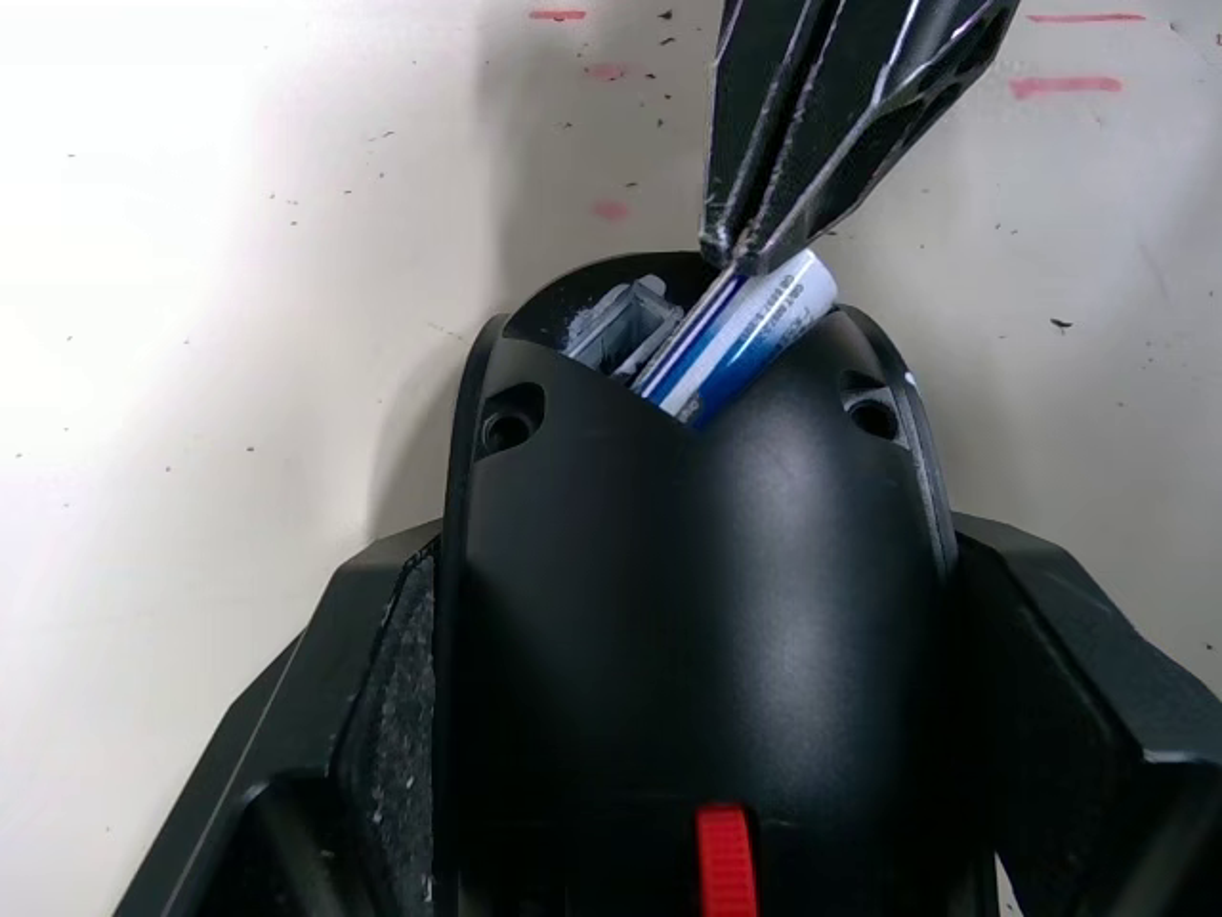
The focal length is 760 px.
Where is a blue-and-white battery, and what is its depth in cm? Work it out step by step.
Pixel: (739, 325)
Edges: (655, 402), (815, 256)
Apparent size = sqrt((815 - 655)^2 + (402 - 256)^2) = 217 px
True size: about 2.5 cm
Depth = focal length * true size / apparent size = 760 * 2.5 / 217 = 8.8 cm
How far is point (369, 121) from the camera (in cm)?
14.0
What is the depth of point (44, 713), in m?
0.10
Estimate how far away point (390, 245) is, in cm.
12.7
